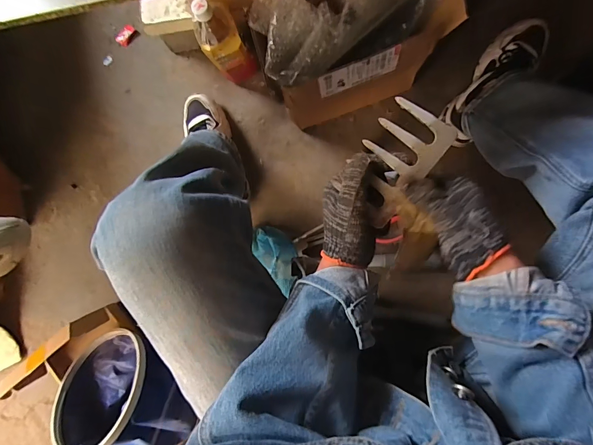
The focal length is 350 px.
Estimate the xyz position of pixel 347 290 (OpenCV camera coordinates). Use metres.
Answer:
(0.053, 0.070, 0.357)

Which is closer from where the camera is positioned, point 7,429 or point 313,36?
point 313,36

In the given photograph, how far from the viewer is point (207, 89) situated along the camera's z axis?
0.810 m

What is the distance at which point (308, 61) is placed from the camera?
50.2 cm

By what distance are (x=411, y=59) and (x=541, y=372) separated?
53.5 cm

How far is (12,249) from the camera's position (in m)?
0.510

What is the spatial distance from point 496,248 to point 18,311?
101.2cm

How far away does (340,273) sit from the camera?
366mm

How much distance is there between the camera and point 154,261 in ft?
1.013

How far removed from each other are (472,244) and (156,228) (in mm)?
294

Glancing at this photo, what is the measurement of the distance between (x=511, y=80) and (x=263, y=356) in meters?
0.598

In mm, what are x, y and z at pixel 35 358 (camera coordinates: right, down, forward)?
(-490, 255, 651)

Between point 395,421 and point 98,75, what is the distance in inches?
36.47

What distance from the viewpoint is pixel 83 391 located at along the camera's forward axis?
743 mm

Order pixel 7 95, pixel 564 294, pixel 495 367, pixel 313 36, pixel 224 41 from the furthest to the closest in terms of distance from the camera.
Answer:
1. pixel 7 95
2. pixel 224 41
3. pixel 313 36
4. pixel 495 367
5. pixel 564 294

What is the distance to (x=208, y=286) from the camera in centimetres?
32.8

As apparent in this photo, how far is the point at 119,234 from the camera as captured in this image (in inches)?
12.05

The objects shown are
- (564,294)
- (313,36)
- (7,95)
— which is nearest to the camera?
(564,294)

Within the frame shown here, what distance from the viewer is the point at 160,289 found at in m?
0.314

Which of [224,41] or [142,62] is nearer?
[224,41]

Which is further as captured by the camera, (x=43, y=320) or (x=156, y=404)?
(x=43, y=320)

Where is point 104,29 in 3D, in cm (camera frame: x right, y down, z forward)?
(-44.3, -44.7, 80.2)

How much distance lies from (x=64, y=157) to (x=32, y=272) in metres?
0.289
